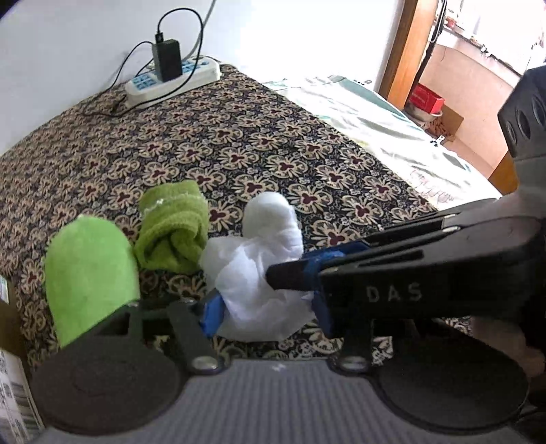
Does the white power strip at pixel (172, 81) lie beyond 14 centimeters of the camera?
A) No
B) Yes
Answer:
B) Yes
Does the spot at pixel (247, 354) lie beyond 7.8 centimeters of the camera?
A) No
B) Yes
Answer:
B) Yes
Does the spot at pixel (333, 207) lie beyond 10 centimeters of the camera?
A) Yes
B) No
Answer:
A) Yes
Does the bright green smooth rounded plush at pixel (90, 273) lie beyond 20 centimeters of the camera?
A) Yes
B) No
Answer:
B) No
Does the rolled olive-green terry towel at pixel (174, 229) lie beyond 40 centimeters of the camera?
A) No
B) Yes
Answer:
A) No
Does the spot at pixel (396, 170) lie beyond 100 centimeters of the camera?
A) Yes
B) No
Answer:
B) No
